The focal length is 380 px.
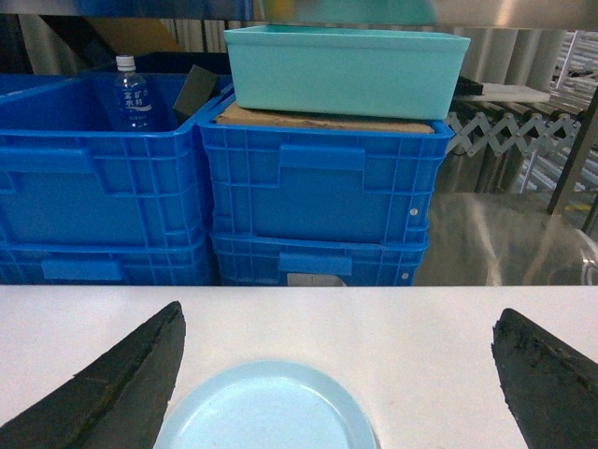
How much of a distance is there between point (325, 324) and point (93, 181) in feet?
1.076

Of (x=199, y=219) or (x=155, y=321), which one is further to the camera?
(x=199, y=219)

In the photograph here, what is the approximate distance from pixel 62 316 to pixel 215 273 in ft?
0.670

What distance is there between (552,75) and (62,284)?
1.918 meters

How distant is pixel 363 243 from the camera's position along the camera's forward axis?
52.6 centimetres

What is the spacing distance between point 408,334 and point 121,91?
2.130 ft

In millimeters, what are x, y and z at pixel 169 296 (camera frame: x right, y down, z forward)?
(-180, 85, 493)

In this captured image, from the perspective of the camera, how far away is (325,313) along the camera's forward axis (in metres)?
0.479

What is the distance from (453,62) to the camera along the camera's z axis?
1.510ft

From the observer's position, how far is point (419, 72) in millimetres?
474

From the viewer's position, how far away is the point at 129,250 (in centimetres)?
48.9

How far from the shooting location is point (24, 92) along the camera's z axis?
1.963 feet

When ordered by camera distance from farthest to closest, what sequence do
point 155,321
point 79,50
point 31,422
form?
point 79,50
point 155,321
point 31,422

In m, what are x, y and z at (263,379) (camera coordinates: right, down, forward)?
(-0.043, 0.152, 0.386)

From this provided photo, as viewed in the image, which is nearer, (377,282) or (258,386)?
(258,386)

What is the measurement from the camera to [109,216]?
470mm

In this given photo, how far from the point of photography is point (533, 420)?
3.33 inches
